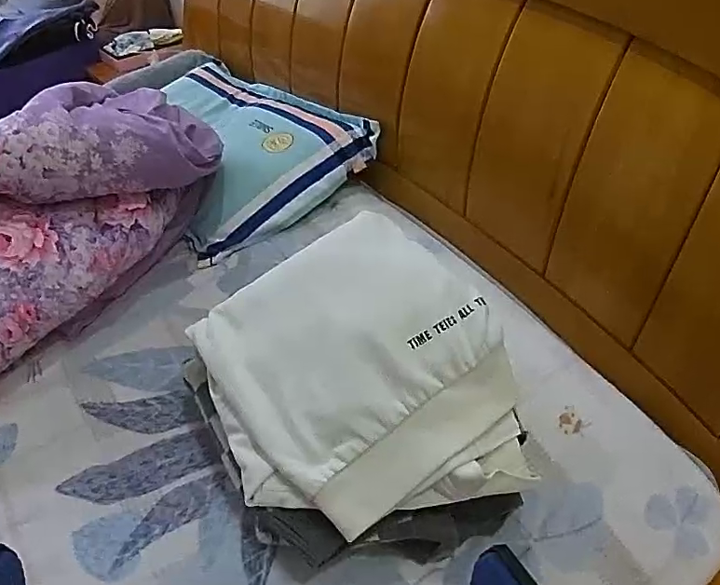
Prompt: Could you estimate how far the wooden headboard at (x=569, y=94) is from the camera? Use cm. No need to be exact.
Response: 65 cm

Prompt: How far from the camera would you say the leaf-print sheet at (x=170, y=493) is? Use cm. No need to be exact.
Response: 62 cm

Prompt: How much farther into the scene does the blue striped pillow at (x=271, y=150) lie than the point at (x=520, y=142)? Use cm. No need to be exact.
Response: 22 cm

Prompt: How much distance separates the camera from the folded cream garment at (x=357, y=382)? Use cm. No need to be exact.
Response: 56 cm

Prompt: Where along the depth axis is the point at (x=0, y=73), counting from the camera? Use cm. No need to be exact.
Response: 132 cm

Prompt: Let me know the depth of the point at (x=303, y=324). Use cm. No need to be exact.
Response: 61 cm

Prompt: Is it the point at (x=135, y=44) or the point at (x=149, y=488) that's closer to the camera?
Response: the point at (x=149, y=488)

